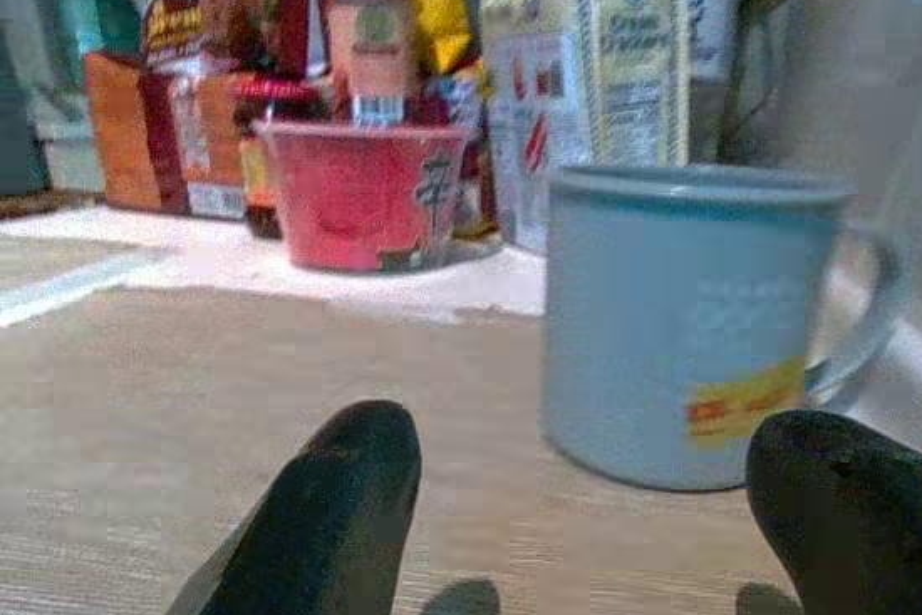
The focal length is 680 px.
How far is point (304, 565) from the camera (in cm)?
6.4
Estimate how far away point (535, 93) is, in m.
0.42
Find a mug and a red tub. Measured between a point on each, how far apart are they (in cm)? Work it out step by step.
Mug: pixel (688, 272), depth ≈ 16.0 cm
Red tub: pixel (366, 193), depth ≈ 38.3 cm
Gap across the image ≈ 15.4 cm
Depth gap = 38.3 - 16.0 = 22.3 cm
Straight-line distance = sqrt(gap across the image^2 + depth gap^2) = sqrt(15.4^2 + 22.3^2) = 27.1 cm
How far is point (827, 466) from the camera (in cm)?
8.3
